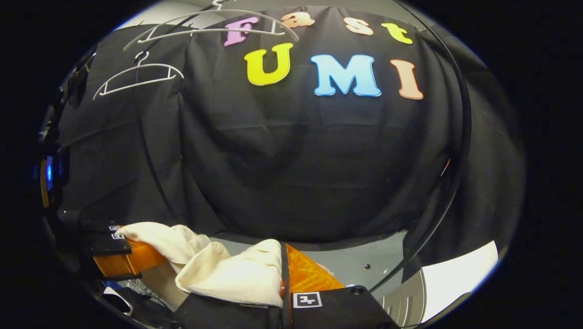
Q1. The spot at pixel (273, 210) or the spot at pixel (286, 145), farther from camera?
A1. The spot at pixel (273, 210).

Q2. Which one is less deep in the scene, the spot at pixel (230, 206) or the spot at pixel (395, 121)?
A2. The spot at pixel (395, 121).

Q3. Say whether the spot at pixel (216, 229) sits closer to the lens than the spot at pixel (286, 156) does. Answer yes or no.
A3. No.

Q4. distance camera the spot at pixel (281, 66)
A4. 71.5 cm.

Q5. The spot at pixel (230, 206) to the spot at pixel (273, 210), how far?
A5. 28.1 cm.

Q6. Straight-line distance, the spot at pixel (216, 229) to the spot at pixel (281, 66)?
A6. 128.4 cm.

